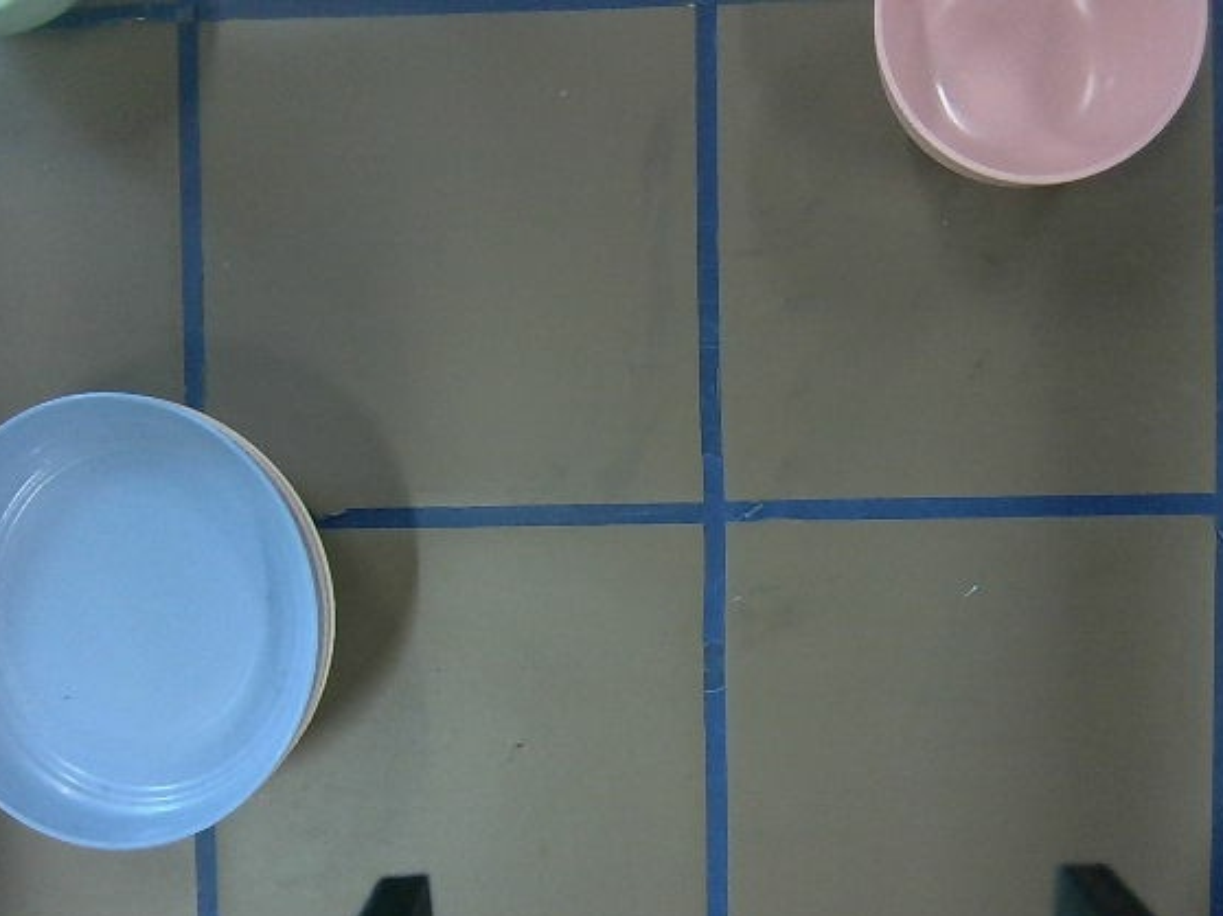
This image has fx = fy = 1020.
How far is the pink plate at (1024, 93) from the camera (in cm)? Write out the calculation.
True size ≈ 12.5 cm
Opposite edges: (888, 92), (1186, 92)
Size in the image = 1186 − 888 = 298 px
Distance = focal length × true size ÷ size in the image = 1020 × 12.5 ÷ 298 = 42.8 cm
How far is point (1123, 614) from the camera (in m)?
0.474
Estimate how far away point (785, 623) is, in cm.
47.8
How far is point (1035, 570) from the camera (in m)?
0.474
